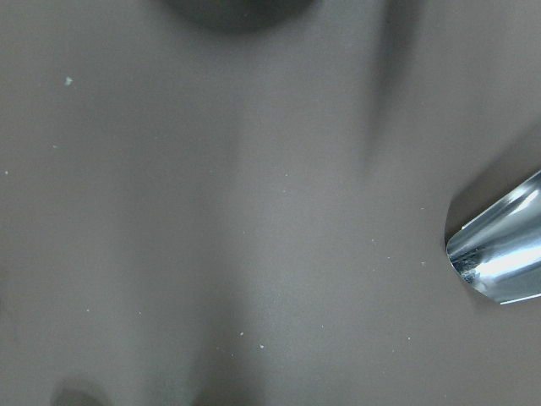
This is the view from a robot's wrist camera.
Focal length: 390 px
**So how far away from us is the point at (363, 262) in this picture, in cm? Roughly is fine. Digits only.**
30

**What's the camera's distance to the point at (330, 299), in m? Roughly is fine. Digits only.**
0.31

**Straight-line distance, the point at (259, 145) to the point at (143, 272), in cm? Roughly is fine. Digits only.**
14

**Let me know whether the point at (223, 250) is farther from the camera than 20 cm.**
Yes

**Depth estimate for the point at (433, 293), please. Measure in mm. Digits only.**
309

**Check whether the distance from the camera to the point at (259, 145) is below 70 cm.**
Yes

